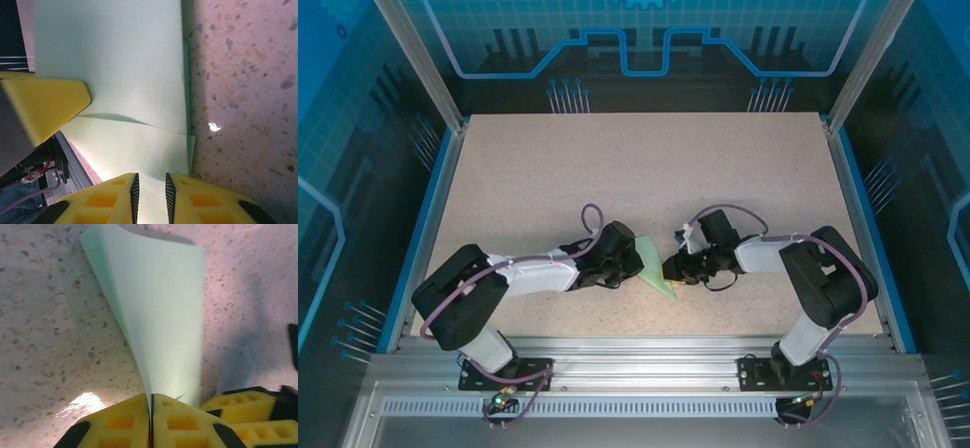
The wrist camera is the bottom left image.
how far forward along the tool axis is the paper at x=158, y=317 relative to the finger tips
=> about 44 millimetres
